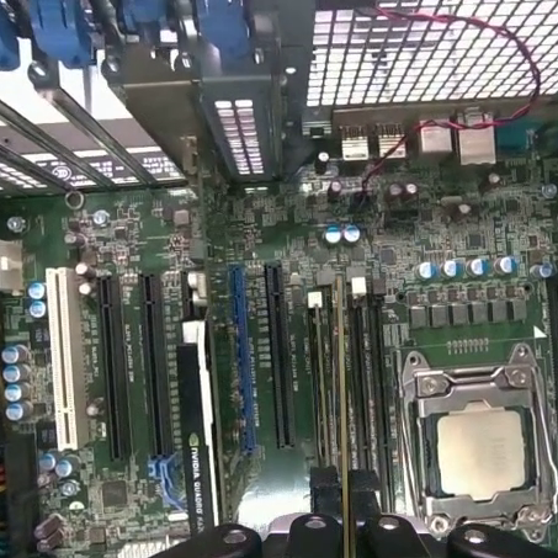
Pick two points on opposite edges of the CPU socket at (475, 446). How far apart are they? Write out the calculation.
Real span ≈ 7.4 cm
Endpoints: (407, 451), (551, 441)
Span in pixels = √((551 − 407)² + (451 − 441)²) = 144 px
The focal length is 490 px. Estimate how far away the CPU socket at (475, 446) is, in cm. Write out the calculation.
Depth = focal length × real span / span in pixels = 490 × 7.4 / 144 = 25.2 cm
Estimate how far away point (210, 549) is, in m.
0.094
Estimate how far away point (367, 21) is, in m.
0.147
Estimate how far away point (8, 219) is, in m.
0.241
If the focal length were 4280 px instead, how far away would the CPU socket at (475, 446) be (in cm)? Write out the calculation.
Depth = focal length × real span / span in pixels = 4280 × 7.4 / 144 = 219.9 cm
